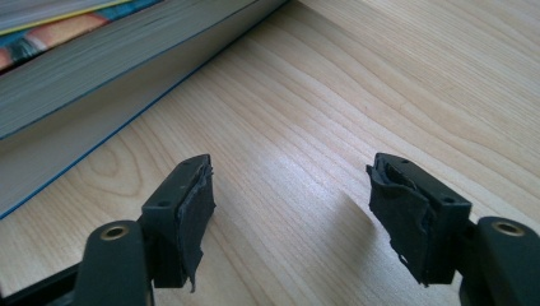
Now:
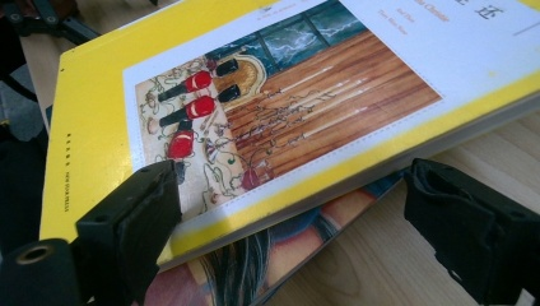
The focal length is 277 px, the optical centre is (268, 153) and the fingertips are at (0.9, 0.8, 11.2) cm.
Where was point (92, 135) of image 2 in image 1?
out of view
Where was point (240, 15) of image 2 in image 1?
out of view
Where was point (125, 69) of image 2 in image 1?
out of view
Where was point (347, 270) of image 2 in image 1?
[130, 171]
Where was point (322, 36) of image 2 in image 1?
out of view
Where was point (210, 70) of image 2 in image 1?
out of view
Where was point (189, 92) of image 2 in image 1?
out of view
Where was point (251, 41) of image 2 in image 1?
out of view
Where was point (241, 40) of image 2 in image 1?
out of view
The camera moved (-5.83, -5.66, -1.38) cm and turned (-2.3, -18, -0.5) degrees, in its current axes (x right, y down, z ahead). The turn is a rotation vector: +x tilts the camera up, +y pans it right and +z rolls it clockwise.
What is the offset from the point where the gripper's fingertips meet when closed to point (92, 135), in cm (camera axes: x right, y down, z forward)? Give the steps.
In image 1: out of view, so can't triangulate
Depth ≈ 11.5 cm
Right of the camera = (x − centre x) × depth ÷ focal length = (92 − 268) × 11.5 ÷ 277 = -7.3 cm
Down from the camera = (y − centre y) × depth ÷ focal length = (135 − 153) × 11.5 ÷ 277 = -0.7 cm
From the fingertips = (right, down, depth) − fingertips = (-7.3, -0.7, 11.5) − (0.9, 0.8, 11.2) = (-8.2, -1.5, 0.3) cm
Between the fingers? no
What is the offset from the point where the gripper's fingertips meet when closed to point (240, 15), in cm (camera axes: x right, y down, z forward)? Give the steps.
In image 1: out of view, so can't triangulate
Depth ≈ 13.8 cm
Right of the camera = (x − centre x) × depth ÷ focal length = (240 − 268) × 13.8 ÷ 277 = -1.4 cm
Down from the camera = (y − centre y) × depth ÷ focal length = (15 − 153) × 13.8 ÷ 277 = -6.9 cm
From the fingertips = (right, down, depth) − fingertips = (-1.4, -6.9, 13.8) − (0.9, 0.8, 11.2) = (-2.3, -7.7, 2.6) cm
Between the fingers? no
